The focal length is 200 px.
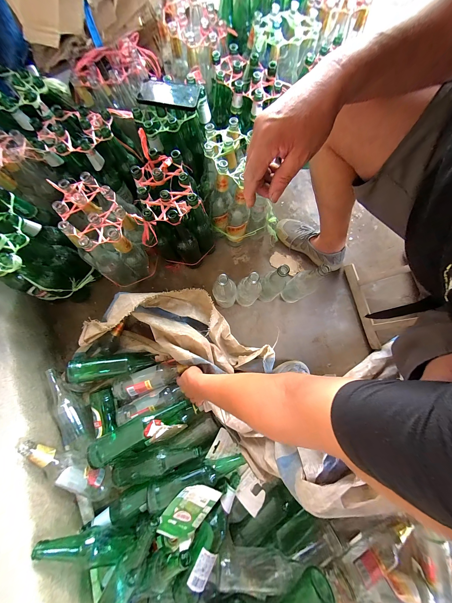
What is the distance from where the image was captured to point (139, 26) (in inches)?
25.90

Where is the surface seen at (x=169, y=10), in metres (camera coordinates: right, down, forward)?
(-0.186, -0.965, 0.670)

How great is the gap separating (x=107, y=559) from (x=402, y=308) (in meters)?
0.929

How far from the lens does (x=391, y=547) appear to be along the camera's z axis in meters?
0.585

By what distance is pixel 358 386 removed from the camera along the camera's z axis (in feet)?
0.678

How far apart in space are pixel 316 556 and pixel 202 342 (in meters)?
0.683

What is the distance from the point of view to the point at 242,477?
57.5 cm

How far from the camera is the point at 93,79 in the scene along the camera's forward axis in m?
0.631

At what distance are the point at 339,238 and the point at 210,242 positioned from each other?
0.416 m

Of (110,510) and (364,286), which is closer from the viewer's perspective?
(110,510)

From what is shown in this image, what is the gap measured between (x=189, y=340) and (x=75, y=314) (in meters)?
0.466

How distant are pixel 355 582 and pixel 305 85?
1.070 m

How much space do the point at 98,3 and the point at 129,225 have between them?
0.687 m

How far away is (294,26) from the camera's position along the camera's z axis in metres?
0.680

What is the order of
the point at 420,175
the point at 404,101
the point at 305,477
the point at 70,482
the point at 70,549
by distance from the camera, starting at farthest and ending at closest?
1. the point at 70,482
2. the point at 70,549
3. the point at 305,477
4. the point at 420,175
5. the point at 404,101

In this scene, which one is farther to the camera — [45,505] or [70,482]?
[70,482]

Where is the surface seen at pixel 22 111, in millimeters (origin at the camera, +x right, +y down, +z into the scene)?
(-657, -613, 653)

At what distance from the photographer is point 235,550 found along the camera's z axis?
21.18 inches

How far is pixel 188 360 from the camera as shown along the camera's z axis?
57.4 cm

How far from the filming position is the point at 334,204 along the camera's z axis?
0.477 meters

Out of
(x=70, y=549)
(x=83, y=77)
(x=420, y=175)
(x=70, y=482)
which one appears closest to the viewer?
(x=420, y=175)

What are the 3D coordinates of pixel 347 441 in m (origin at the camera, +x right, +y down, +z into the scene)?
(0.114, 0.132, 0.190)
